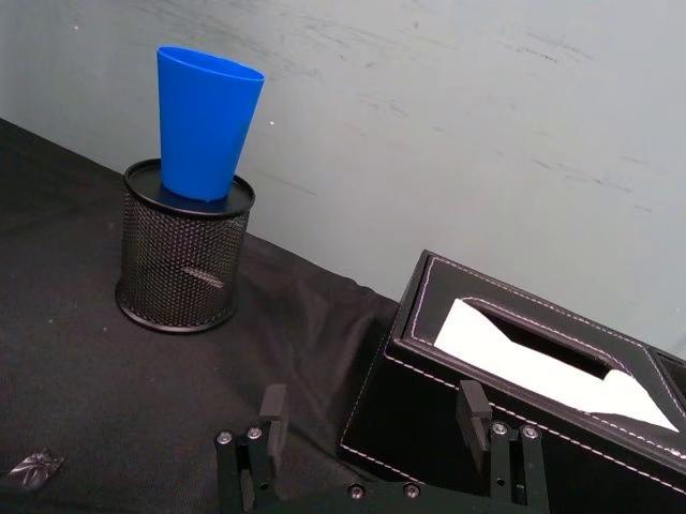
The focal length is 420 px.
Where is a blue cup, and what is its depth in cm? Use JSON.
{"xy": [208, 91], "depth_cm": 22.9}
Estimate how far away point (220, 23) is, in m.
0.670
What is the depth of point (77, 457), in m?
0.206
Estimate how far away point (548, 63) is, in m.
0.558
